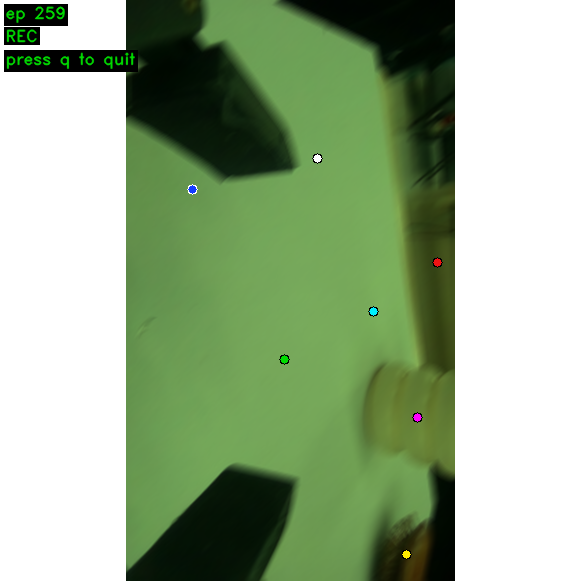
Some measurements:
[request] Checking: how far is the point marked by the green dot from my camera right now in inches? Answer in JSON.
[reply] {"value_in": 8.3}
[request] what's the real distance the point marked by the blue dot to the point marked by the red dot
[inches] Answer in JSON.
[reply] {"value_in": 62.2}
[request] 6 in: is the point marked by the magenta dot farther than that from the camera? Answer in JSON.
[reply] {"value": true}
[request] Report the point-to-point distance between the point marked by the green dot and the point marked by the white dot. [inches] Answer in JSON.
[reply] {"value_in": 6.4}
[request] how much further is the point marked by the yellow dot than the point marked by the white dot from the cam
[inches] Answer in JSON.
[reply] {"value_in": 3.6}
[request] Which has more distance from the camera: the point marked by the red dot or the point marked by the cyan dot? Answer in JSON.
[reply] {"value": "point marked by the red dot"}
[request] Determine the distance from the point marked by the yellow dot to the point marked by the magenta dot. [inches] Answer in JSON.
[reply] {"value_in": 7.0}
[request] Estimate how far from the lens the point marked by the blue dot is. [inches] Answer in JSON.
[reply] {"value_in": 5.9}
